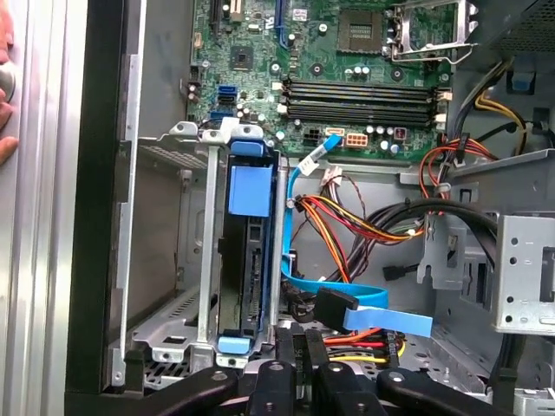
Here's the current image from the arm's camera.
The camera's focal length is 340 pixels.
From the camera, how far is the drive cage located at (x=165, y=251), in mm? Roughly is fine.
292
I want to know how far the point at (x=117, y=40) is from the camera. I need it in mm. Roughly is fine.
168
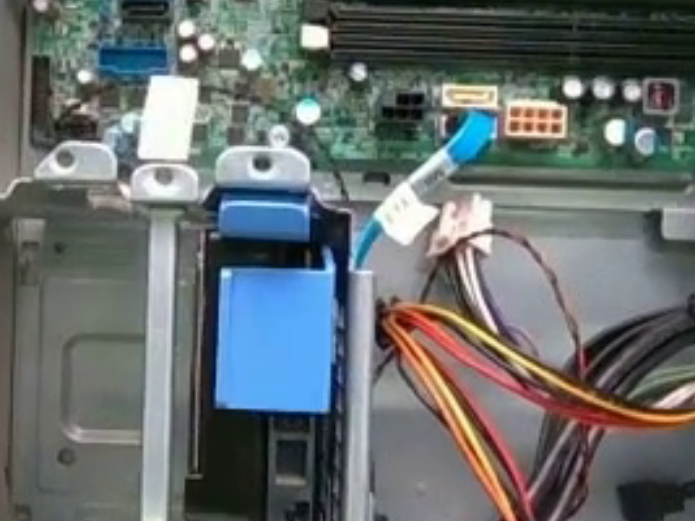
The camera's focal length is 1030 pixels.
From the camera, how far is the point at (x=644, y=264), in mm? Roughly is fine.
345
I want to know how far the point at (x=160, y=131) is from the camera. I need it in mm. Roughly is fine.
261
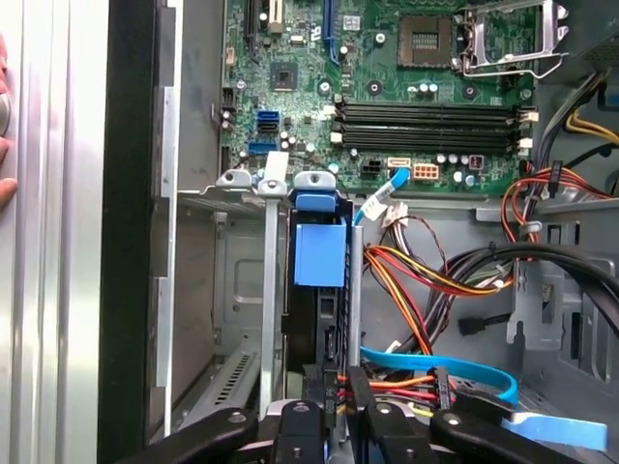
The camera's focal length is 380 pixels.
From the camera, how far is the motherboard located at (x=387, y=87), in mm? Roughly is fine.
297
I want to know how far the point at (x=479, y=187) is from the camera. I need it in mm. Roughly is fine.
297
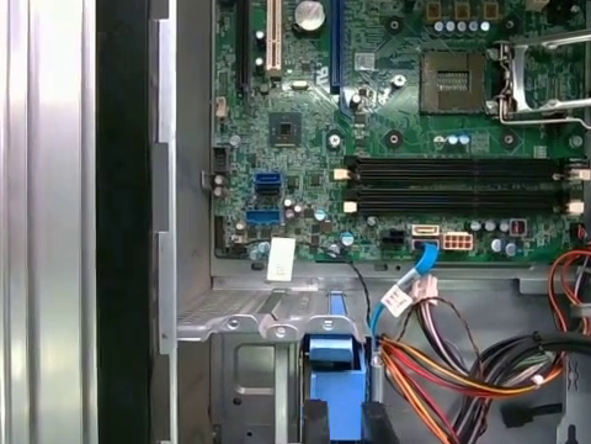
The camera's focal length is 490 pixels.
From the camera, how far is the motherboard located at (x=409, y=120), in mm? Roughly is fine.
319
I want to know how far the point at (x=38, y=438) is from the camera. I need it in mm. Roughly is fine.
355
